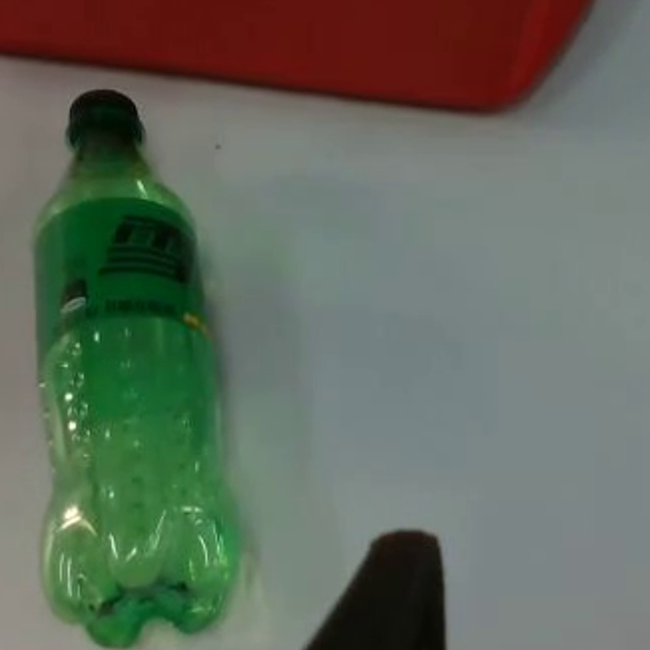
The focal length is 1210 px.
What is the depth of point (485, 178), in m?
0.548
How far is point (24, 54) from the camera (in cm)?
60.3
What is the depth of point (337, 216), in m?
0.534
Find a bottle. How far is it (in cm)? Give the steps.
Position in the image: (142, 545)
Endpoints: (41, 371), (216, 367)
Span in pixels = √((216 - 41)² + (371 - 367)²) = 175 px
Real span ≈ 5.9 cm
Distance from the camera = focal length · real span / span in pixels = 1210 · 5.9 / 175 = 40.8 cm
